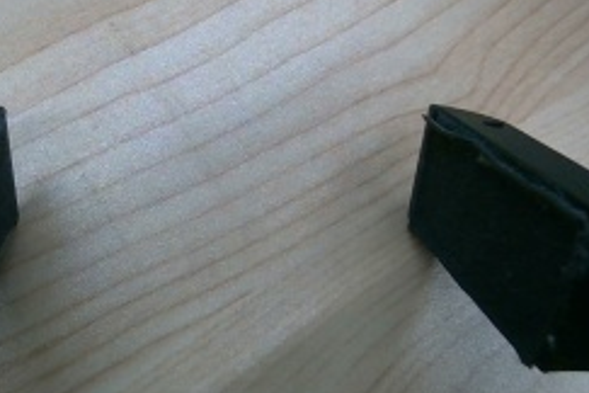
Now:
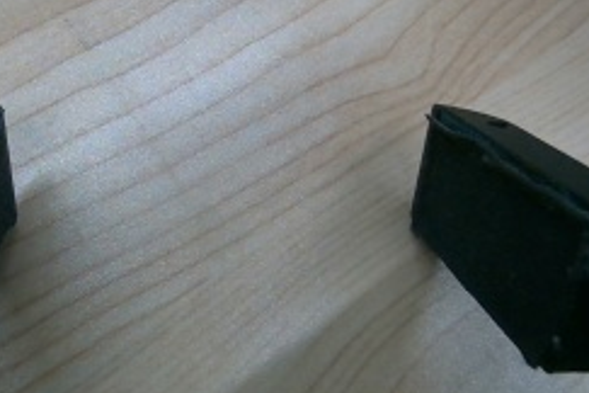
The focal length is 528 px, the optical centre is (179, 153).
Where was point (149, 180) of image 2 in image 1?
[193, 189]
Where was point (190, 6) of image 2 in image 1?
[236, 14]
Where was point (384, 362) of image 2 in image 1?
[429, 384]
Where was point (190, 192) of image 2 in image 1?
[235, 203]
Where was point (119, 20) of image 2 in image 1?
[166, 26]
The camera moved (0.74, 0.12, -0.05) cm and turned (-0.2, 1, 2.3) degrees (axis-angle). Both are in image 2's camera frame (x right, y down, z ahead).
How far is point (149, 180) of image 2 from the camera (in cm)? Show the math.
Match in image 1: (193, 189)
Lens distortion: small
Corrected for the turn = (193, 189) rotated by (0.2, -1, -2.3) degrees = (185, 187)
Disparity in x = 185 - 149 = 36 px
Pixels from centre = 185 - 179 = 6 px
Depth = (focal length × move right - pixels from centre × move ahead) / disparity = (528 × 0.74 - 6 × (-0.05)) / 36 = (390.72 - (-0.3)) / 36 = 391.02 / 36 = 10.9 cm
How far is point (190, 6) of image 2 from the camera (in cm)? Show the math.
Match in image 1: (236, 14)
Lens distortion: small
Corrected for the turn = (236, 14) rotated by (0.2, -1, -2.3) degrees = (221, 10)
Disparity in x = 221 - 190 = 31 px
Pixels from centre = 221 - 179 = 42 px
Depth = (focal length × move right - pixels from centre × move ahead) / disparity = (528 × 0.74 - 42 × (-0.05)) / 31 = (390.72 - (-2.1)) / 31 = 392.82 / 31 = 12.7 cm
